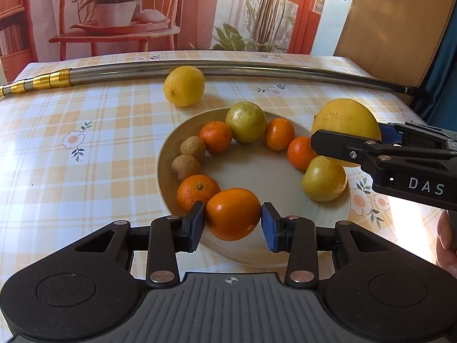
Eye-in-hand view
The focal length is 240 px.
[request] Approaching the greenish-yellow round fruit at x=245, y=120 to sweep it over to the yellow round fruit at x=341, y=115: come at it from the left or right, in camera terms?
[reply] left
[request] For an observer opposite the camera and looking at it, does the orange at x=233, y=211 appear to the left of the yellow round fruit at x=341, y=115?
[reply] no
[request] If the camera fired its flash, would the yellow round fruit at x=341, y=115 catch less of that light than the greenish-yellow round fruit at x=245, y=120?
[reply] no
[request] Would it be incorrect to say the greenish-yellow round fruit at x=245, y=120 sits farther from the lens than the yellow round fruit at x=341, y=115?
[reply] no
